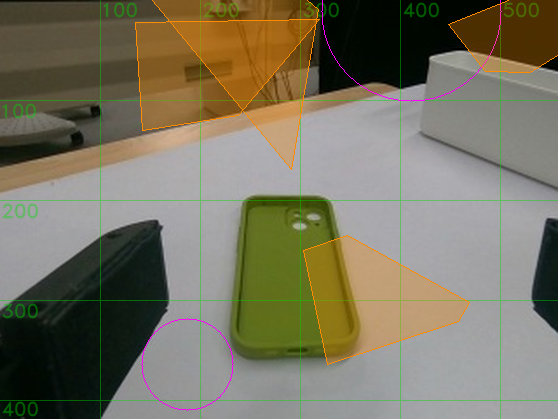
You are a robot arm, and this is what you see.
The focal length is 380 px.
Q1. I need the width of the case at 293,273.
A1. 0.08 m

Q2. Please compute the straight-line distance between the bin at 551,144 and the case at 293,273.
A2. roughly 0.30 m

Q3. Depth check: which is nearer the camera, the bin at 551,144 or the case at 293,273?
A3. The case, it seems.

